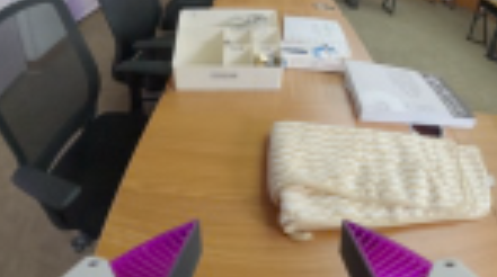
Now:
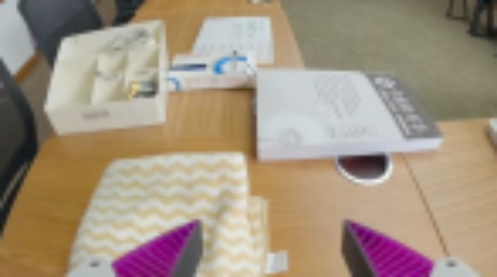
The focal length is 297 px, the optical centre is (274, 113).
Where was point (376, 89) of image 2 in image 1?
[430, 84]
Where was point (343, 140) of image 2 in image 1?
[415, 112]
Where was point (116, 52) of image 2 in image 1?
[238, 28]
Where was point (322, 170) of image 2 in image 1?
[403, 130]
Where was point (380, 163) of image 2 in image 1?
[436, 131]
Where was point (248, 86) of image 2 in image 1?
[338, 70]
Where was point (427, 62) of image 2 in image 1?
[447, 79]
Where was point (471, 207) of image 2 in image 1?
[496, 166]
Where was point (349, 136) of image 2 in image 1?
[419, 110]
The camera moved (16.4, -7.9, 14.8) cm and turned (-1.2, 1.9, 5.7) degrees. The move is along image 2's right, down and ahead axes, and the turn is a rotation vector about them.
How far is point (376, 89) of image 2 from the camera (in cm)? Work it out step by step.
In image 1: (430, 84)
Lens distortion: too large to triangulate
Depth by eye ≈ 51.0 cm
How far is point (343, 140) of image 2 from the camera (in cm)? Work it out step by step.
In image 1: (415, 112)
Lens distortion: too large to triangulate
Depth by eye ≈ 39.8 cm
